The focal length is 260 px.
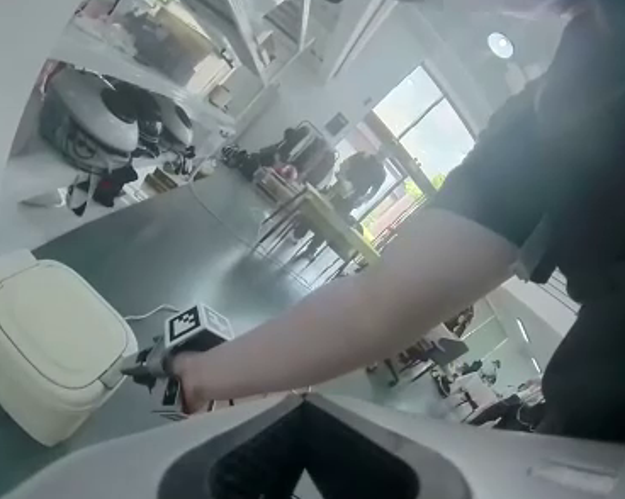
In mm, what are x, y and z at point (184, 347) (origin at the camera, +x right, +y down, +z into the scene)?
(-174, 131, 309)

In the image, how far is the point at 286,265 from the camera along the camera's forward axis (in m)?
2.633

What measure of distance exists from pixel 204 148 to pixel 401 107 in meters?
4.309

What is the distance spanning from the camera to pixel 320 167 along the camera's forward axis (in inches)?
180.71

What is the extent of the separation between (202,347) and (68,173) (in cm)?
86.6

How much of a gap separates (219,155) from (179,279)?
136.29 inches

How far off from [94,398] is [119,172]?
88.8cm

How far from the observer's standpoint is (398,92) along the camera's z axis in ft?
15.128

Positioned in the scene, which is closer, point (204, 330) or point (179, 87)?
point (204, 330)

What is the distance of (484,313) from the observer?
5369mm

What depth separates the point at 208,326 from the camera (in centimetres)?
32.0

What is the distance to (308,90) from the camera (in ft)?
14.734

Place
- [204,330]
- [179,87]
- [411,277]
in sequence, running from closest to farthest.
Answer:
[411,277] < [204,330] < [179,87]

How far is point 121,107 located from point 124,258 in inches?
26.05

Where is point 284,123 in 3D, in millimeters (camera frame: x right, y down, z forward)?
(-500, -2385, 4605)

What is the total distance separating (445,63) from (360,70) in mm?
1668

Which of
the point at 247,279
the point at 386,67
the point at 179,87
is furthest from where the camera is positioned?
the point at 386,67

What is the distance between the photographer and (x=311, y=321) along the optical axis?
284 mm

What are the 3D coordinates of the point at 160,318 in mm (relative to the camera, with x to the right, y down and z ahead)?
(-645, 286, 961)

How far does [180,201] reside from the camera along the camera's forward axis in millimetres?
1917

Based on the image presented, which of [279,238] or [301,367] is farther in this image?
[279,238]

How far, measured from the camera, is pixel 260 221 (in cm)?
303.9

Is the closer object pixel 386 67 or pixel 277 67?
pixel 277 67
